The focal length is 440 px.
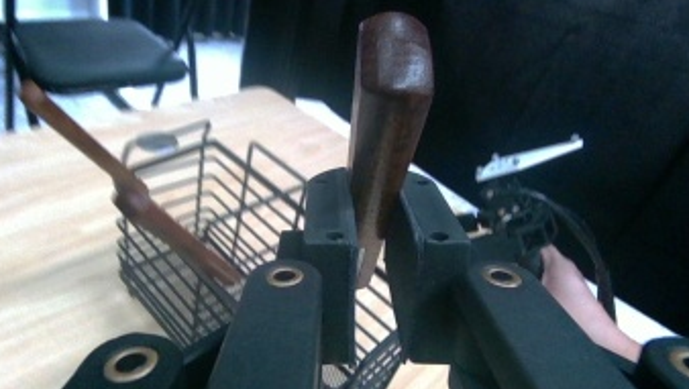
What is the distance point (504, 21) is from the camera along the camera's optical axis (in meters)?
1.263

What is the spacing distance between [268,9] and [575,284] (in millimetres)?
1359

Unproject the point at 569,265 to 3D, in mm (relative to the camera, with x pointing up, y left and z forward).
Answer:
(-67, -210, 420)

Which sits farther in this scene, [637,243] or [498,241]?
[637,243]

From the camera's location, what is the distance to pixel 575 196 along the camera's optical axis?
1237 mm

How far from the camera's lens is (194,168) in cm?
51.4

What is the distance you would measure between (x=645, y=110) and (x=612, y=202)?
0.242 meters

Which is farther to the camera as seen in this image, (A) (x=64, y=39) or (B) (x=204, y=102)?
(A) (x=64, y=39)

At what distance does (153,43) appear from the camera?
1211 mm

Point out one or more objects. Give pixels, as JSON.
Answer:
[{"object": "dark reddish-brown wooden handle", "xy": [388, 100]}]

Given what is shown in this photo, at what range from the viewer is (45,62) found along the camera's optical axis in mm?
976

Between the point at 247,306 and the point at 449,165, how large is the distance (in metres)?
1.457

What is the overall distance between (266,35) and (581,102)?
1.006 meters

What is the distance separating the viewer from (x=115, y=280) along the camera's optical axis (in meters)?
0.362

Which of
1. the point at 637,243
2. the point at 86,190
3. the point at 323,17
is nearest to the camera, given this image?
the point at 86,190

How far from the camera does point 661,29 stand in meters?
1.045

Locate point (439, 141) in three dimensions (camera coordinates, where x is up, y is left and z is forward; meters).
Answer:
(0.176, -0.312, 1.481)

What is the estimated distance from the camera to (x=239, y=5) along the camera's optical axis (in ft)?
7.893
